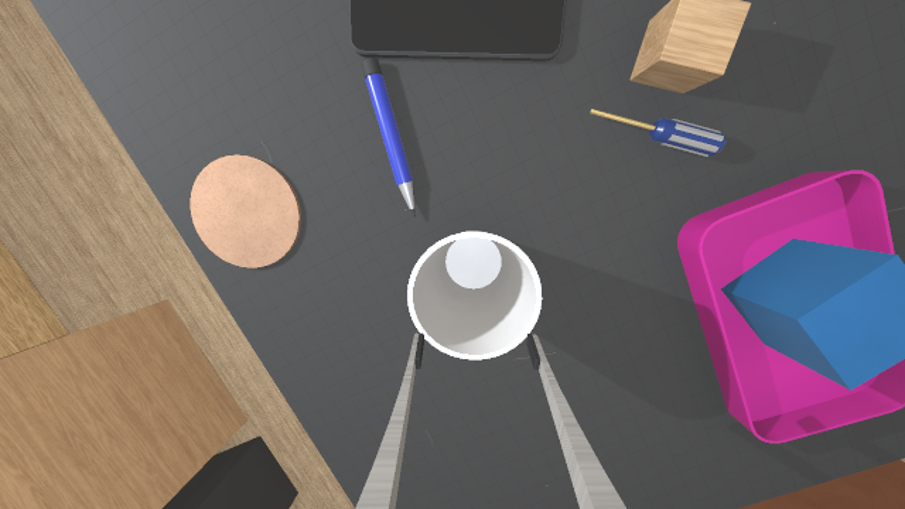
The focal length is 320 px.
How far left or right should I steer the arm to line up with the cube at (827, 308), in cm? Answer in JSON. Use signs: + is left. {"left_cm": -21}
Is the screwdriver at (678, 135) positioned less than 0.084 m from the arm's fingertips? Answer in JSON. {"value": false}
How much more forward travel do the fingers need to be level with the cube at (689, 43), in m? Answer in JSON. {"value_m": 0.10}
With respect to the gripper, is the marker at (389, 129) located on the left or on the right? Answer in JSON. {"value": "left"}
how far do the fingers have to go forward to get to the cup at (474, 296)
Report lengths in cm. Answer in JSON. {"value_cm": 9}
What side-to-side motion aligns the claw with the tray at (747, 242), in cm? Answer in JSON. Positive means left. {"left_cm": -21}
